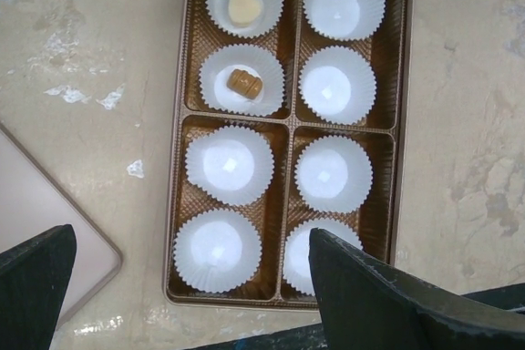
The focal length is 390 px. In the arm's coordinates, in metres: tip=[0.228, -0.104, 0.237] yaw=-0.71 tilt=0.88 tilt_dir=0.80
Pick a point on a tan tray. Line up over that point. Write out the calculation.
Tan tray: pixel (292, 127)
Going straight down, the gripper lands at: (183, 206)
Error right in the picture ≈ 0.092 m
Error up in the picture ≈ 0.070 m
Picture right, in the arm's axes = (cos(yaw), sin(yaw)) = (cos(-0.71), sin(-0.71)) = (0.758, -0.652)
Picture up, in the arm's axes = (-sin(yaw), cos(yaw)) = (0.652, 0.758)
Move = error right × picture right + error up × picture up = 0.092 × (0.758, -0.652) + 0.070 × (0.652, 0.758) = (0.115, -0.007) m
Target = tip + move = (0.228, -0.104) + (0.115, -0.007) = (0.343, -0.111) m
Length of the move = √(0.115² + (-0.007)²) = 0.115 m
Lined up to begin with (within 0.02 m)? 0.115 ≥ 0.02, so no
